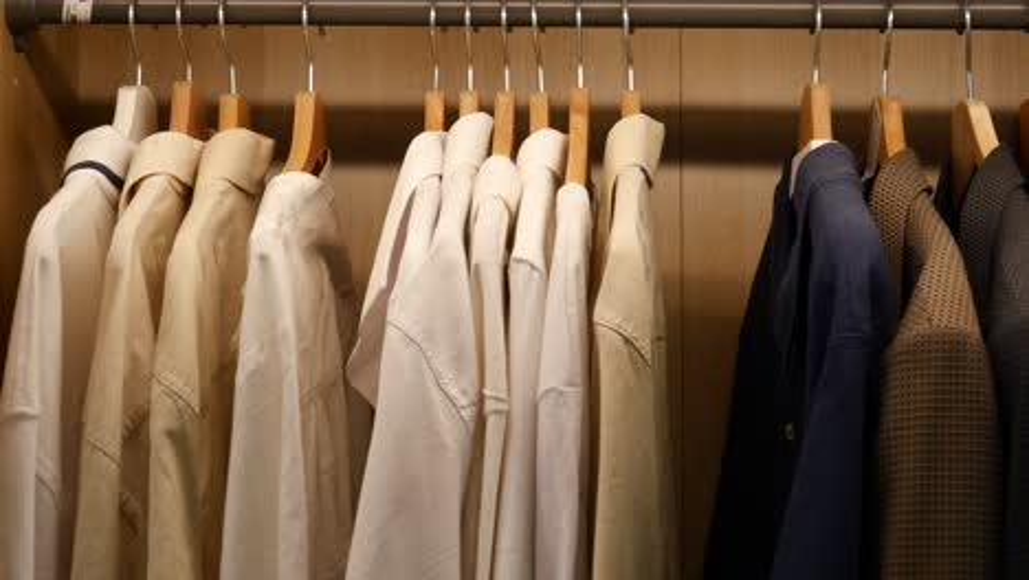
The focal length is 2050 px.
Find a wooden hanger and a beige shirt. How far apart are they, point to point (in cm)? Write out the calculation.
Wooden hanger: pixel (970, 141), depth ≈ 199.1 cm
Beige shirt: pixel (392, 249), depth ≈ 193.9 cm
Offset in the image plane ≈ 56.8 cm
Depth offset = 199.1 - 193.9 = 5.2 cm
Distance = √(offset in the image plane² + depth offset²) = √(56.8² + 5.2²) = 57.0 cm
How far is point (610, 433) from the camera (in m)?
1.820
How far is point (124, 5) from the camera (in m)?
2.083
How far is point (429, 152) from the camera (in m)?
1.995
